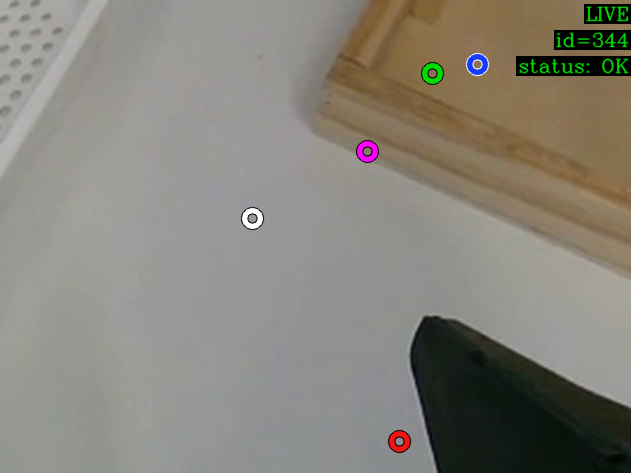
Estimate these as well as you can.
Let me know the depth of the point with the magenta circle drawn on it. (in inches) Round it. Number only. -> 19
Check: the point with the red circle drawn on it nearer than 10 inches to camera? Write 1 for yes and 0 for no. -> 0
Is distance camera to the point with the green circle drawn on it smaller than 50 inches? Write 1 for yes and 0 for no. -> 1
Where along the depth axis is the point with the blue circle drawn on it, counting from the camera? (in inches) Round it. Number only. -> 21
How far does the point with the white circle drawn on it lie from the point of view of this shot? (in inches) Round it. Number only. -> 19
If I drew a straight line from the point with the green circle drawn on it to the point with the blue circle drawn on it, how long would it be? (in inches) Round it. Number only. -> 1
